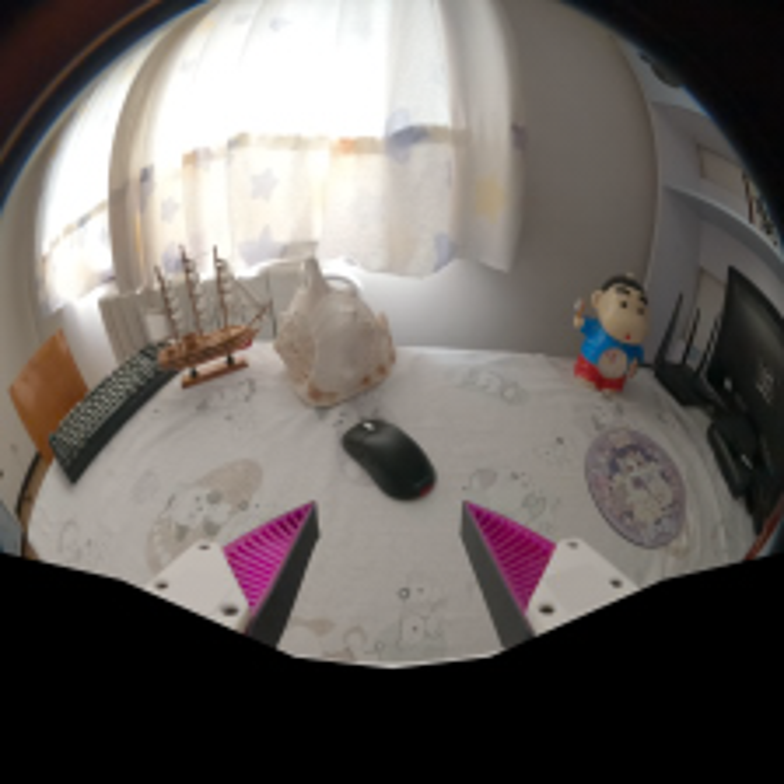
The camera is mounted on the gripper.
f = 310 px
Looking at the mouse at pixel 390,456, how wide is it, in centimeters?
About 6.1 centimeters.

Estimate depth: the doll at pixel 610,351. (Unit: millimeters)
About 445 millimeters.

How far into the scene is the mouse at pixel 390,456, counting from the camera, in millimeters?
About 339 millimeters.

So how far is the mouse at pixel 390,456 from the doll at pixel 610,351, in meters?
About 0.435 meters.

